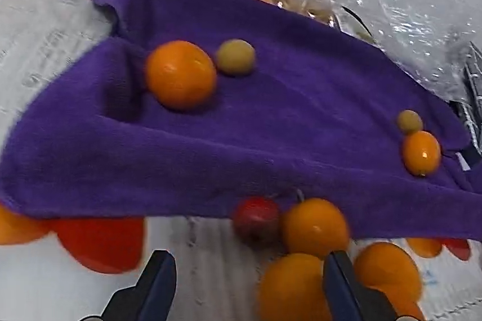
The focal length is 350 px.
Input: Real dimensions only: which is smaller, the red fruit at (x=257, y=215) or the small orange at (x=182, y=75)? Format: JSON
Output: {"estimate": "red fruit"}
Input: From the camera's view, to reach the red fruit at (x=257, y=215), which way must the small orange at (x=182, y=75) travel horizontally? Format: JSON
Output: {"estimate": "right"}
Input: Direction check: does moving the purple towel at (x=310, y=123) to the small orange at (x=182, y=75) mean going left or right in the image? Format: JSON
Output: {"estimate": "left"}
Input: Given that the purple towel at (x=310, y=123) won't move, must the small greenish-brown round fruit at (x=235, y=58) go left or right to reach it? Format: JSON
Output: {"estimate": "right"}
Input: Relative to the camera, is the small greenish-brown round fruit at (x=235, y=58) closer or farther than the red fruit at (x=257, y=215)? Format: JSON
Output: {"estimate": "farther"}
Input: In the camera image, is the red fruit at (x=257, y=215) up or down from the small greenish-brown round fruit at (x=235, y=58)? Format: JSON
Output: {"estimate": "down"}
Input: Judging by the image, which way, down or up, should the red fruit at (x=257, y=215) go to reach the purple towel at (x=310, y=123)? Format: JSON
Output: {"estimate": "up"}
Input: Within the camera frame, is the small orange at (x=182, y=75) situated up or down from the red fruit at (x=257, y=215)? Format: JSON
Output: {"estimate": "up"}
